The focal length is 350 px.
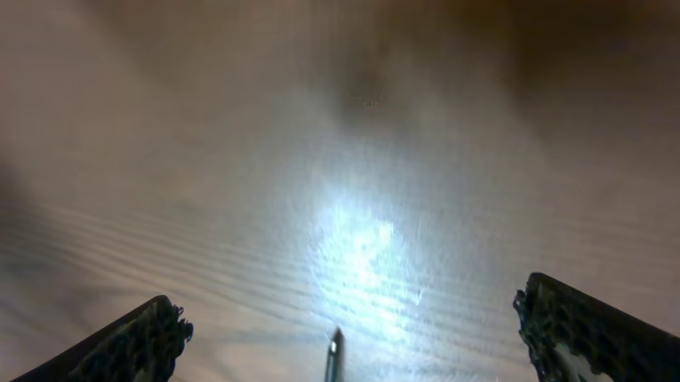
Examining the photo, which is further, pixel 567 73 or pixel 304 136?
pixel 304 136

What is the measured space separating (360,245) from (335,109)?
71 mm

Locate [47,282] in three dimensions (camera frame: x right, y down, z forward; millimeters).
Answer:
(-210, 68, 247)

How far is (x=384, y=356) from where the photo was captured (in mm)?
201

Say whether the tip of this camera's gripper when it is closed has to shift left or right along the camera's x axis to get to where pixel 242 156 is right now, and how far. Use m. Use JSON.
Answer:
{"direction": "left", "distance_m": 0.050}

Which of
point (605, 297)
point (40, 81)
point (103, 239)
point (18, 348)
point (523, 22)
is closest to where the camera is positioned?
point (523, 22)

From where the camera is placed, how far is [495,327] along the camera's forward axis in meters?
0.180

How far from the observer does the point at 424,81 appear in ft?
0.499

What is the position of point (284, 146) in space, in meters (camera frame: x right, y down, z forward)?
(-0.027, -0.022, 0.176)

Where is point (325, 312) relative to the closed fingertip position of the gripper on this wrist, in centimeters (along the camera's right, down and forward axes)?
(-0.6, 3.7, 10.7)

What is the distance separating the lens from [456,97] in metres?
0.151

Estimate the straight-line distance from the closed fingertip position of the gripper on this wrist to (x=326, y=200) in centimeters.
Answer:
9.0

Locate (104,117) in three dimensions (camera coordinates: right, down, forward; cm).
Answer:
(-13.2, -4.1, 19.4)

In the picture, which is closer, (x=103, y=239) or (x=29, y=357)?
(x=103, y=239)

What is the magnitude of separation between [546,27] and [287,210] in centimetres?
14.3

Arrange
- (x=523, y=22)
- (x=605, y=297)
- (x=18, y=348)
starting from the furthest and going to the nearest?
(x=18, y=348), (x=605, y=297), (x=523, y=22)

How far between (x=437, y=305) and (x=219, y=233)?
0.128 meters

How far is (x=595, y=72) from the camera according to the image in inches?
5.39

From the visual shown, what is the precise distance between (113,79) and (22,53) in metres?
0.059

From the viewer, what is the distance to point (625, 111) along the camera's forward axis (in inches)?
5.46

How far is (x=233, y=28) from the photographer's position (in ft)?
0.535

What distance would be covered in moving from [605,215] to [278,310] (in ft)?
0.577

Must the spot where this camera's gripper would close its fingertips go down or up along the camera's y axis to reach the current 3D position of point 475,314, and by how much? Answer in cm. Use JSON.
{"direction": "down", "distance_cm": 3.1}

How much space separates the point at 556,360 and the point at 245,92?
159 mm

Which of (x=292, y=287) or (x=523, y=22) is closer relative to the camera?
(x=523, y=22)

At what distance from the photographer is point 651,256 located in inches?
6.02

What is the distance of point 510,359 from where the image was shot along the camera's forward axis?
0.603 feet
